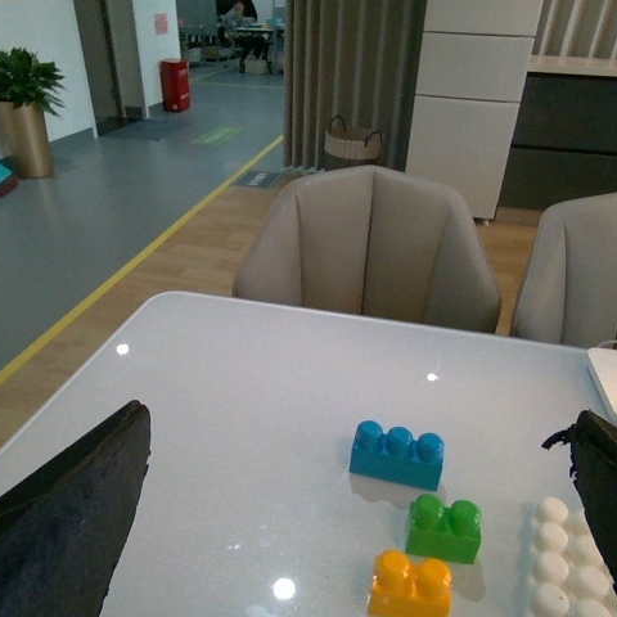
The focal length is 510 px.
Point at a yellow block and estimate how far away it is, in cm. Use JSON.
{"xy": [411, 585], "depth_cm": 39.3}
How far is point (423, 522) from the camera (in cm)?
44.4
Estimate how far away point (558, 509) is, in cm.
48.4
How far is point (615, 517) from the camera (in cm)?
8.4
